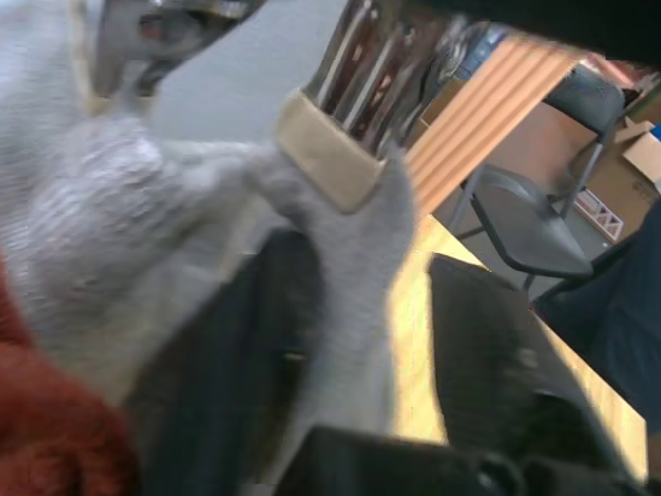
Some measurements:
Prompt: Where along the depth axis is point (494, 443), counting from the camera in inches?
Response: 2.8

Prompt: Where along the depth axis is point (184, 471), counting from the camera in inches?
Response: 2.5

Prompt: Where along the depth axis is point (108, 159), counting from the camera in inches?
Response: 3.1

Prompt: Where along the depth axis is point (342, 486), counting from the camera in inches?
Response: 2.0

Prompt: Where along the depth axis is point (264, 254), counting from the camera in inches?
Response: 3.3

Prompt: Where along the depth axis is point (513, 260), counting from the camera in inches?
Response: 37.6

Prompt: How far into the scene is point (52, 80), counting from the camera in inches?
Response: 3.6

